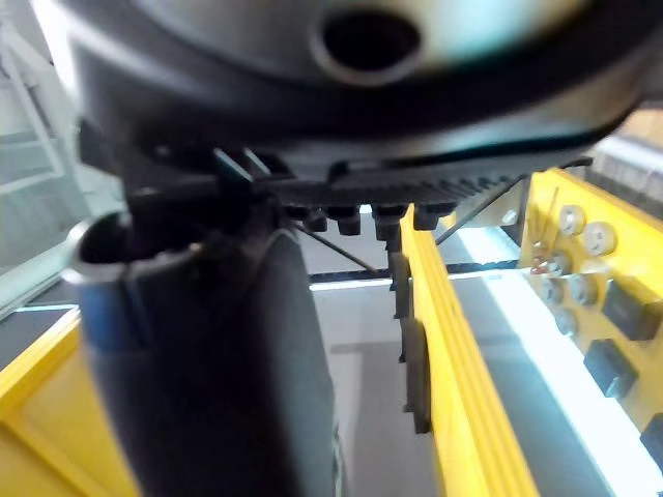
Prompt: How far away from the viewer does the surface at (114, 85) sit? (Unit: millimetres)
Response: 42

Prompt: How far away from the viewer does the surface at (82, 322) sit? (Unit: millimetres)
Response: 42

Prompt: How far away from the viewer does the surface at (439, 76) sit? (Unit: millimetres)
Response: 42

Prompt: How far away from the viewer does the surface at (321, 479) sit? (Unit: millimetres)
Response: 69

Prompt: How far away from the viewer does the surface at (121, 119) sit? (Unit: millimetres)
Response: 44

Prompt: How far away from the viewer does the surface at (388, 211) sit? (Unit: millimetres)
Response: 115

